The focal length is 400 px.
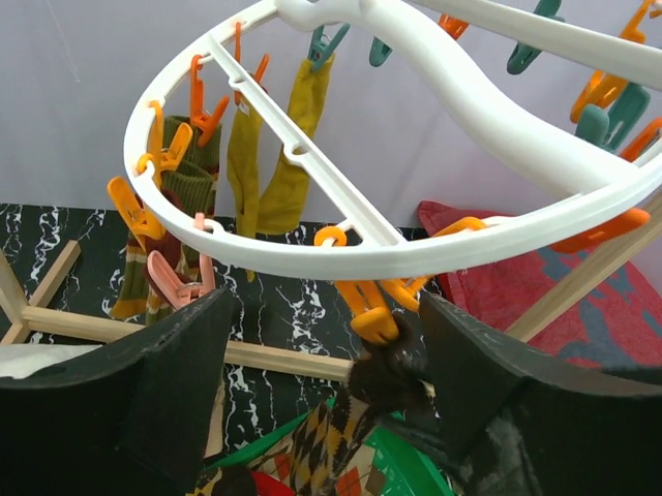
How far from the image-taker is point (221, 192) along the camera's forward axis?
2.277 feet

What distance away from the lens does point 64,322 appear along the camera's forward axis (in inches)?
19.69

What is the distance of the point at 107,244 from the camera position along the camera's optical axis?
0.64m

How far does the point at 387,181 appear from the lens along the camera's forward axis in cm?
73.8

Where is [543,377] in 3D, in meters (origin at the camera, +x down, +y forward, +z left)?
(0.023, 0.073, -0.038)

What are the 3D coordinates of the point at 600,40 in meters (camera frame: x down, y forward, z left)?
(-0.107, 0.203, -0.136)

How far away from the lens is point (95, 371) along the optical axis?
7.3cm

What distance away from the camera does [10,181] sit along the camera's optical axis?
607mm

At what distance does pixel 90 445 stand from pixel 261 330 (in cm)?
55.6

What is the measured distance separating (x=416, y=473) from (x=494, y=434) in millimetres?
475

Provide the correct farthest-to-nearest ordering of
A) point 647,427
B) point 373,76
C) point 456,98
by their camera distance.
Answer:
point 373,76 → point 456,98 → point 647,427

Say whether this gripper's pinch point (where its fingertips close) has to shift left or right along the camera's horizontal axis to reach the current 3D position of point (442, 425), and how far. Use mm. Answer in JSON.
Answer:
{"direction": "right", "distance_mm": 35}

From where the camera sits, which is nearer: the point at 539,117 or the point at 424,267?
the point at 424,267

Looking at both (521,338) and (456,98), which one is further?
(521,338)

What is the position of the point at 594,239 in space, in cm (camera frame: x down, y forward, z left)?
(-0.5, 16.9, -11.1)

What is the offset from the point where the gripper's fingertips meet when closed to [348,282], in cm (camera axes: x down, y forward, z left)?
(-0.7, 1.8, -0.8)

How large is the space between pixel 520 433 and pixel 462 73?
0.18 metres

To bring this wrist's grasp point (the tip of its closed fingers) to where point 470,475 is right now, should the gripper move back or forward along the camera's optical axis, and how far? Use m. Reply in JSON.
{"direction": "back", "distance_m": 0.050}

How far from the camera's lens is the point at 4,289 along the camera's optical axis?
443mm

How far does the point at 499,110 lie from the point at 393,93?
44.2 cm

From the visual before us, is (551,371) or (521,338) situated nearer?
(551,371)

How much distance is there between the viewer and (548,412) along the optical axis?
65mm

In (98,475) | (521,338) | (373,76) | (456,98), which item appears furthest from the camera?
(373,76)

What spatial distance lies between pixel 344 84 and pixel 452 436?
1.794 ft

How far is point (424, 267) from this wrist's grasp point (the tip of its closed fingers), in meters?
0.04

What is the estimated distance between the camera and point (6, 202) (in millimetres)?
636

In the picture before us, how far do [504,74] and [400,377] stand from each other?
58.9 cm
